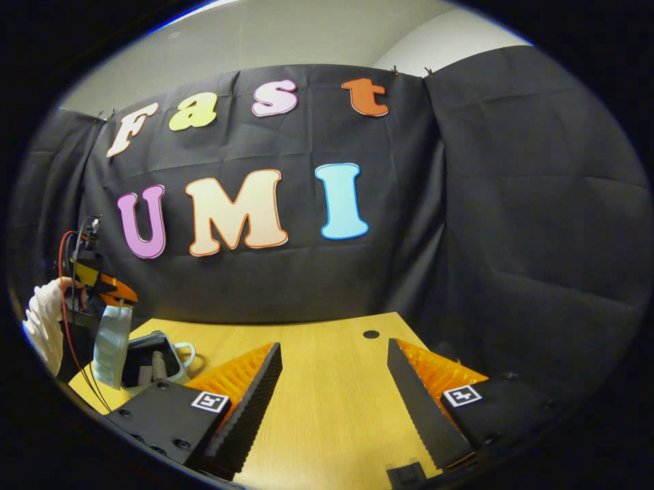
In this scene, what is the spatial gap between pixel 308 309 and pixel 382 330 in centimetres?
28.0

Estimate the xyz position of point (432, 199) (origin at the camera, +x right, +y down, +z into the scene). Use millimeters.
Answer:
(423, -213, 778)

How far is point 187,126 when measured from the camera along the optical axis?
26.82 inches

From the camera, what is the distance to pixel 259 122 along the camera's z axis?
0.76 meters

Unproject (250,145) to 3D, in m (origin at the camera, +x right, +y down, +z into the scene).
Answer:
(-0.309, -0.450, 0.746)

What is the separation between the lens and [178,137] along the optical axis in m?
0.67

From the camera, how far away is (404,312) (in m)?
0.82

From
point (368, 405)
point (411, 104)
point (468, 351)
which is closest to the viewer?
point (368, 405)

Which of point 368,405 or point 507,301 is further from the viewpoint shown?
point 507,301

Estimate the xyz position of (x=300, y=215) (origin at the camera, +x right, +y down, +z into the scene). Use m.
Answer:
(-0.091, -0.117, 0.743)

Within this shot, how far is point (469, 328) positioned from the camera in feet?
2.18

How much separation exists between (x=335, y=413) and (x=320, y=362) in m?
0.21

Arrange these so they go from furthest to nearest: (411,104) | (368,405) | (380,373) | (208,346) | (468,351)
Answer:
(411,104), (468,351), (208,346), (380,373), (368,405)

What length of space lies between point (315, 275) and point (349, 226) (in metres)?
0.23

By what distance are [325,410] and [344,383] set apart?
104 mm

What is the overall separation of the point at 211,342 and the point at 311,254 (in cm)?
51.8

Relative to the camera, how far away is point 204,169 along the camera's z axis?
2.294 ft

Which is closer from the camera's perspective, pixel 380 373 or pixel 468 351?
pixel 380 373

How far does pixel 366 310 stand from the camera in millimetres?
798

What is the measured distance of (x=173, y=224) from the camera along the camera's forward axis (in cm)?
65.0

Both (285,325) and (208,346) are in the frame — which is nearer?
(208,346)

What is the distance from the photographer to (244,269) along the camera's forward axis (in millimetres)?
707

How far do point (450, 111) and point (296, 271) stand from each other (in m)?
0.96
